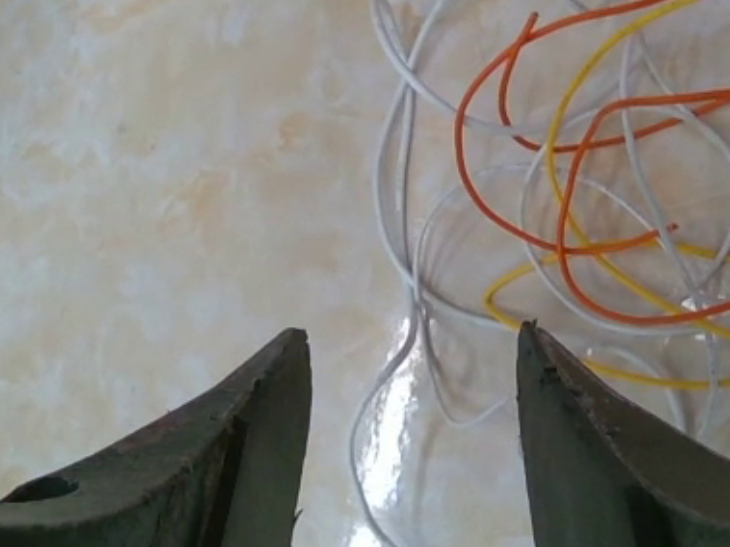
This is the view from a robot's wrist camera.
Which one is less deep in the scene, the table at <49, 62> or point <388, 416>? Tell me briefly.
Point <388, 416>, I think.
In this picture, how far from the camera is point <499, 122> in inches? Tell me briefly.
Looks like 9.1 inches.
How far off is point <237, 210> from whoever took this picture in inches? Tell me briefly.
Point <237, 210> sits about 11.5 inches away.
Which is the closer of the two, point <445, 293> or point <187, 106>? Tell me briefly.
Point <445, 293> sits closer.
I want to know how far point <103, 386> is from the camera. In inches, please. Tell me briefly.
Its depth is about 12.9 inches.
